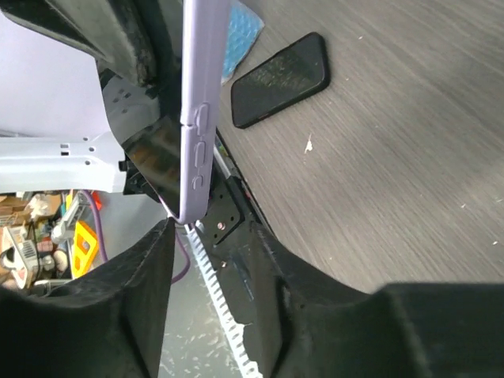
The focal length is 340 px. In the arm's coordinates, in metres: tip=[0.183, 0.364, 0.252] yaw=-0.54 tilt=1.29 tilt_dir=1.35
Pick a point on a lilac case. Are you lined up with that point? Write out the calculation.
Lilac case: pixel (195, 164)
Going straight down, the gripper lands at: (411, 255)
Offset right in the image: about 0.028 m (measured in the arm's xy plane; from this camera angle, the point appears left of the landing spot)
Offset up in the image: about 0.014 m
Image right, in the arm's axes = (cos(yaw), sin(yaw)) = (cos(-0.54), sin(-0.54)) = (0.858, -0.514)
Image up, in the arm's axes = (-sin(yaw), cos(yaw)) = (0.514, 0.858)
Move = offset right * image right + offset up * image up = 0.028 * (0.858, -0.514) + 0.014 * (0.514, 0.858) = (0.031, -0.002) m
Goal = tip + move = (0.183, 0.364) + (0.031, -0.002) = (0.214, 0.362) m
Distance to move = sqrt(0.031^2 + (-0.002)^2) = 0.031 m
Lined up (within 0.02 m)? 0.031 >= 0.02, so no
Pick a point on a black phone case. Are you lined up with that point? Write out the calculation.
Black phone case: pixel (312, 37)
Going straight down, the gripper lands at: (411, 255)
Offset right in the image: about -0.067 m
Offset up in the image: about 0.257 m
Image right, in the arm's axes = (cos(yaw), sin(yaw)) = (cos(-0.54), sin(-0.54)) = (0.858, -0.514)
Image up, in the arm's axes = (-sin(yaw), cos(yaw)) = (0.514, 0.858)
Move = offset right * image right + offset up * image up = -0.067 * (0.858, -0.514) + 0.257 * (0.514, 0.858) = (0.075, 0.255) m
Goal = tip + move = (0.183, 0.364) + (0.075, 0.255) = (0.258, 0.619) m
Distance to move = sqrt(0.075^2 + 0.255^2) = 0.266 m
Lined up (within 0.02 m)? 0.266 >= 0.02, so no
